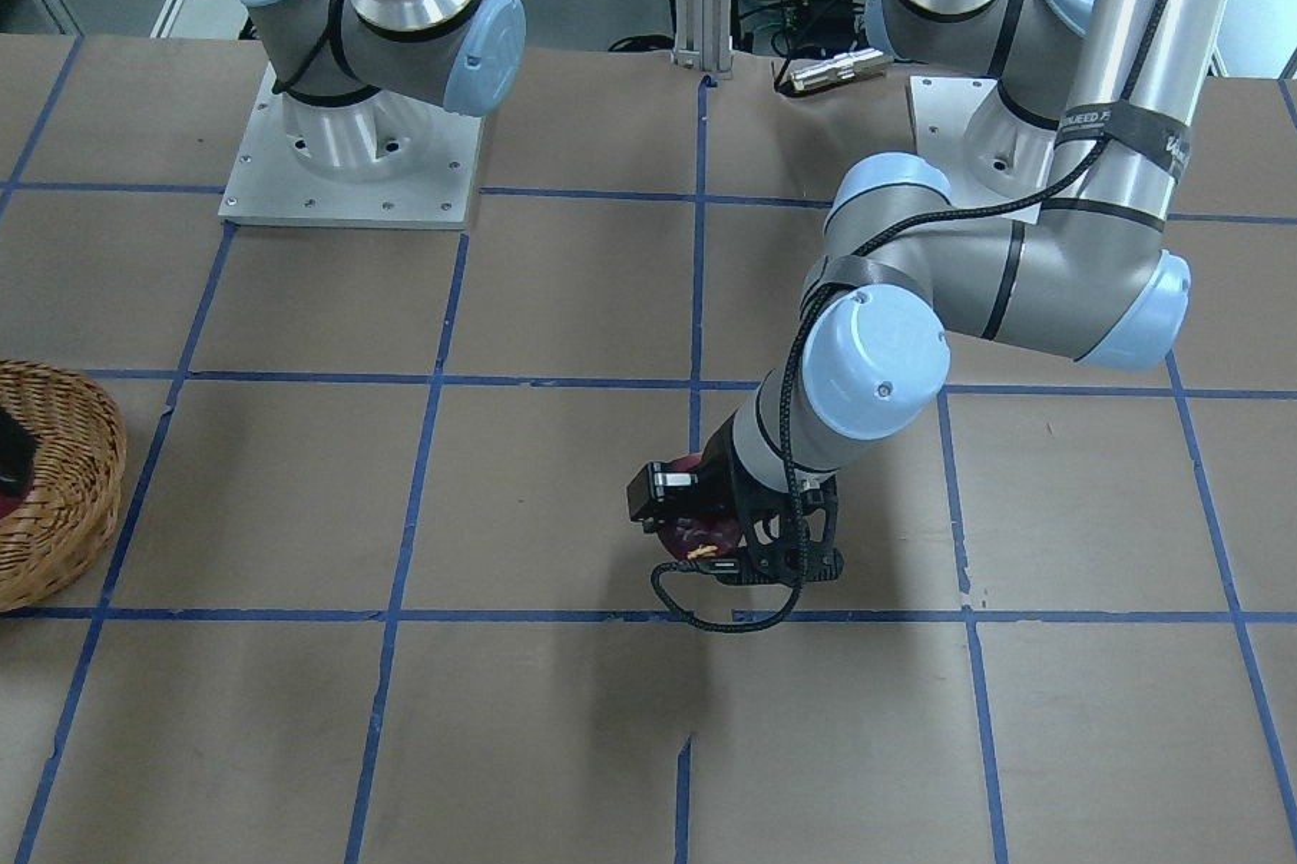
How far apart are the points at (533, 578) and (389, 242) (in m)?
0.421
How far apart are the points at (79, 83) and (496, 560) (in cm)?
80.7
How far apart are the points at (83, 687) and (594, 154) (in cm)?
70.9
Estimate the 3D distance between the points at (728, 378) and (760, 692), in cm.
31.4
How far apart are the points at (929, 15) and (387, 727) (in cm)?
78.8
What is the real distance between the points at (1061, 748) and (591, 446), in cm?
49.0
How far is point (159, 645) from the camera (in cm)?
82.2
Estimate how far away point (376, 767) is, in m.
0.777
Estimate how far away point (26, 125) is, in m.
1.098
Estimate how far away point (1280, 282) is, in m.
1.077
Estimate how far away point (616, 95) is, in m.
1.166
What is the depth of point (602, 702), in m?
0.811
